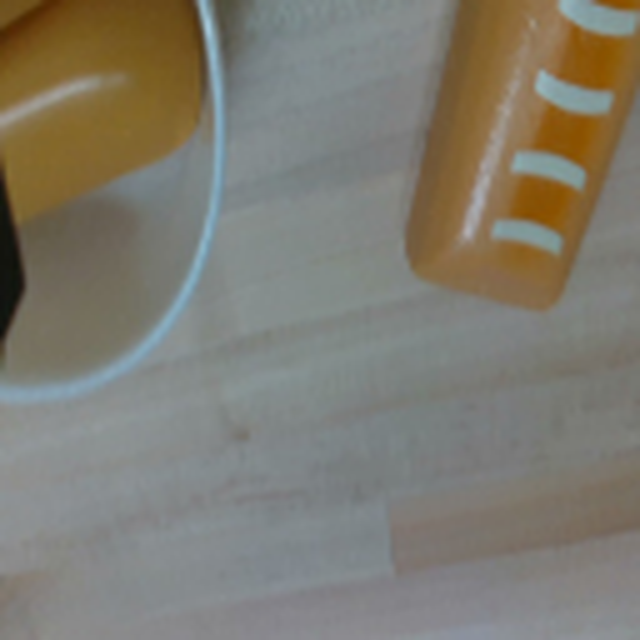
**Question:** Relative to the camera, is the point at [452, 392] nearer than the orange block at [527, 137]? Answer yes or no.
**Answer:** no

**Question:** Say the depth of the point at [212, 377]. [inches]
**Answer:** approx. 8.7 inches

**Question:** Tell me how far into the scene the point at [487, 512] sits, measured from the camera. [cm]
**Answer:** approx. 25.7 centimetres

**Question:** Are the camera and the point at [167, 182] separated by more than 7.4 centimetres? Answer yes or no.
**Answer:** yes

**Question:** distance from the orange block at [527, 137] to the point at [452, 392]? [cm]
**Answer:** approx. 9.1 centimetres

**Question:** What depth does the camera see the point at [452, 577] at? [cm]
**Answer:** approx. 27.5 centimetres

